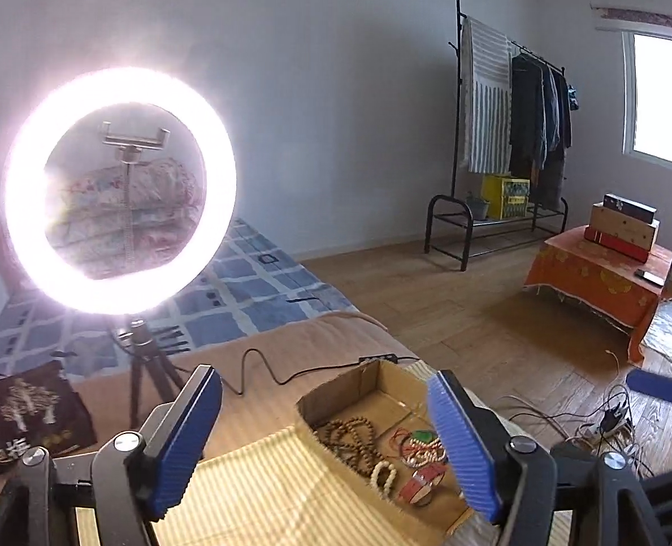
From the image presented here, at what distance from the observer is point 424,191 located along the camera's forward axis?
2.262 m

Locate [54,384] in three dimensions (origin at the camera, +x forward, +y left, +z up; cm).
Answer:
(33.6, 37.5, -14.8)

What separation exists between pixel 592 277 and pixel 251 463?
62.29 inches

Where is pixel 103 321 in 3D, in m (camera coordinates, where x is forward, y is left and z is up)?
(0.706, 0.564, -0.116)

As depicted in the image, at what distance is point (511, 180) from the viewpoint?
6.581 feet

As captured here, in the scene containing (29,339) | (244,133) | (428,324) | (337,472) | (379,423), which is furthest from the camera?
(244,133)

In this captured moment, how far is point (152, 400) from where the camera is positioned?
1.595 ft

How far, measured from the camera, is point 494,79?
171.9cm

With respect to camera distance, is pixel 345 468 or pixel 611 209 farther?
pixel 611 209

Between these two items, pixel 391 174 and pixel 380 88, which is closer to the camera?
pixel 380 88

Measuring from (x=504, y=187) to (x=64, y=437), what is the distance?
2333 mm

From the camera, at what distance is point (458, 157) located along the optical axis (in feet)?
6.008

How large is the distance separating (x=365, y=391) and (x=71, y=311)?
79.1 cm

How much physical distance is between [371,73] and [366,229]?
94.7 centimetres

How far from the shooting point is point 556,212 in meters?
2.495

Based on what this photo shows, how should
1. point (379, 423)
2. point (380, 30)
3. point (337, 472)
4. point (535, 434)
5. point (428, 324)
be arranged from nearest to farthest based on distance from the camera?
point (337, 472) → point (379, 423) → point (535, 434) → point (428, 324) → point (380, 30)

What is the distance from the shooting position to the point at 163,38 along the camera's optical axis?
1.164 meters

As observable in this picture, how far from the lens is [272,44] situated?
1439 millimetres

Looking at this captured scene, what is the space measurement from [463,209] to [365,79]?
39.79 inches

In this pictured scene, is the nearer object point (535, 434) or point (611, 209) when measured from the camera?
point (535, 434)

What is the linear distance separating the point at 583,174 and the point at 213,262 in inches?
116.90

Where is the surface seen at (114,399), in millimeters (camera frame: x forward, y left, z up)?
(475, 372, -212)

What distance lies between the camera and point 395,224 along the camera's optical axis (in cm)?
223.4
